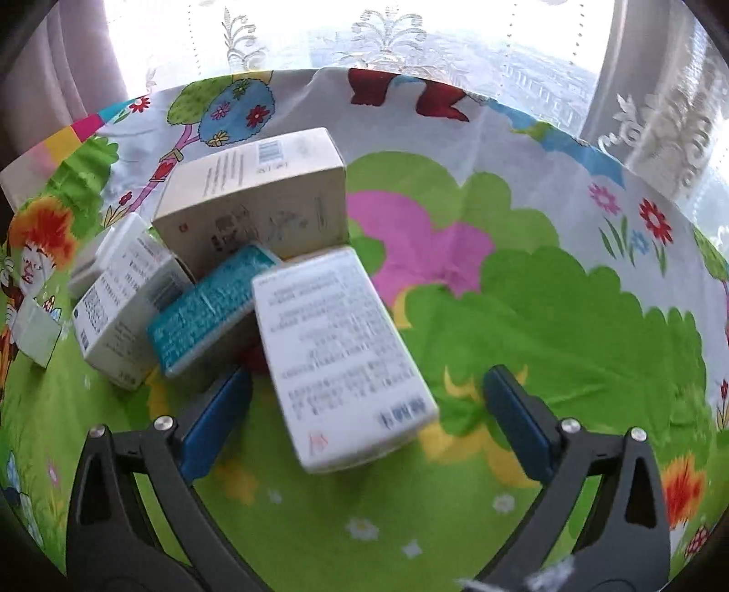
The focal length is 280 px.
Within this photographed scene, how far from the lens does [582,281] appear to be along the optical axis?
0.128 meters

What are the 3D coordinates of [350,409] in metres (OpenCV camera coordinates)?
(-0.004, 0.033, 0.068)

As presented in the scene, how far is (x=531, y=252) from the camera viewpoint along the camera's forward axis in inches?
5.49

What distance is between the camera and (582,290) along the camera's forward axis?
126 millimetres

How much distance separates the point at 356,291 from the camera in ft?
0.297

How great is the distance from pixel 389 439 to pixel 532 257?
5.02 inches

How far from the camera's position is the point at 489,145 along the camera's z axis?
0.165 m

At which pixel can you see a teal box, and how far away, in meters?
[205, 309], 0.101 meters

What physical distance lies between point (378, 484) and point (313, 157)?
5.70 inches

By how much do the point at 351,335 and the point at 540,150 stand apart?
187 mm

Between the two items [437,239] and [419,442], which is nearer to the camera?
[419,442]

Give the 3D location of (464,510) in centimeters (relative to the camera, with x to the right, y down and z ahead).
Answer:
(3.8, 8.9, 7.9)

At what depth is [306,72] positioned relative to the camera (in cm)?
20.0

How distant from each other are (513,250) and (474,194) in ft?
0.141

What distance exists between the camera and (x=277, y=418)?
0.103 meters

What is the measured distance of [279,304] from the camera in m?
0.088

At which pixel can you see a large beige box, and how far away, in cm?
[254, 201], 11.5 cm

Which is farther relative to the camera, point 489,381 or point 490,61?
point 490,61

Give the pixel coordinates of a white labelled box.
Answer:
(123,309)

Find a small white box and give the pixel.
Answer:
(37, 332)
